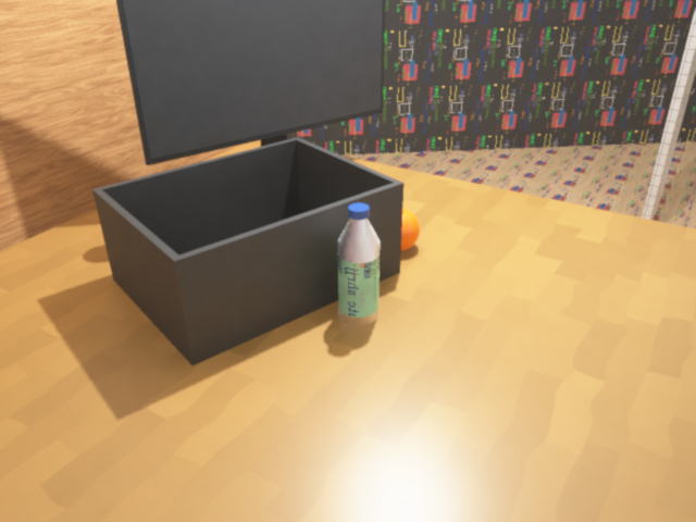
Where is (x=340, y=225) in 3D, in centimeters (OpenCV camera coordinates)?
(-1.1, -5.4, 94.1)

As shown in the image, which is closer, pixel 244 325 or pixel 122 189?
pixel 244 325

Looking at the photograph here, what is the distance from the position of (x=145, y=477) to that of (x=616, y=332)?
27.10 inches

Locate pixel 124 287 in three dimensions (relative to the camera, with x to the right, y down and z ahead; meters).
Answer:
(-0.372, 0.044, 1.020)

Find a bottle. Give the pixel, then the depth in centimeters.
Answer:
[358,269], 89.3 centimeters

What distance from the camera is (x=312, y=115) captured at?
139.3cm

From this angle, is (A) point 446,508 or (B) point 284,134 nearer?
(A) point 446,508

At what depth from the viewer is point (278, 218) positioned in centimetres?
123.1

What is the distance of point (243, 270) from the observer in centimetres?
85.3

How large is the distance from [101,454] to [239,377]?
0.196 m

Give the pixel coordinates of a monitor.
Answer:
(248, 70)

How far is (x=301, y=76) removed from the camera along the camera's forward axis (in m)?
1.335

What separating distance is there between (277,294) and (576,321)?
462 mm

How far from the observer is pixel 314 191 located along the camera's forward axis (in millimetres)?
1191

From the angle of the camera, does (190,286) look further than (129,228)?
No

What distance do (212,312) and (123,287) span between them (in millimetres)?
261

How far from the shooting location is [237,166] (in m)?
1.123

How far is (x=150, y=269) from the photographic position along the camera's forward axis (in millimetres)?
869

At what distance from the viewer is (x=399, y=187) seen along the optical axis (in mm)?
992
